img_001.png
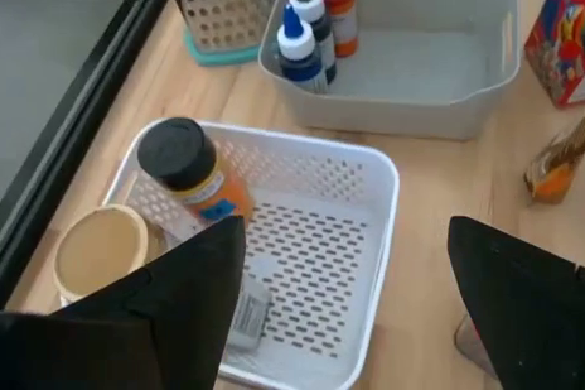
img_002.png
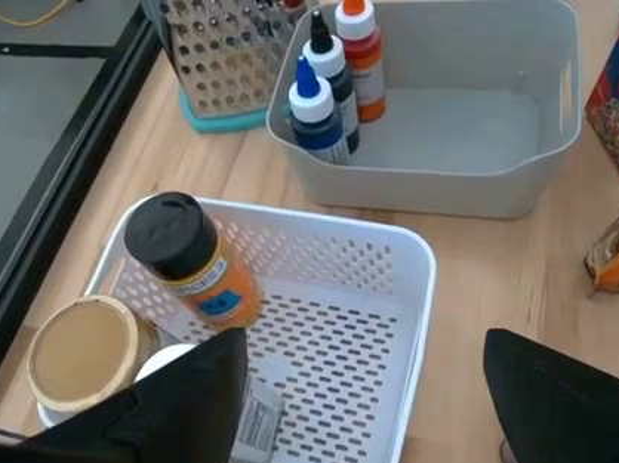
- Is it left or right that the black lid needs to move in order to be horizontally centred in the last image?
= right
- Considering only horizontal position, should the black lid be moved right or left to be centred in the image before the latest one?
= right
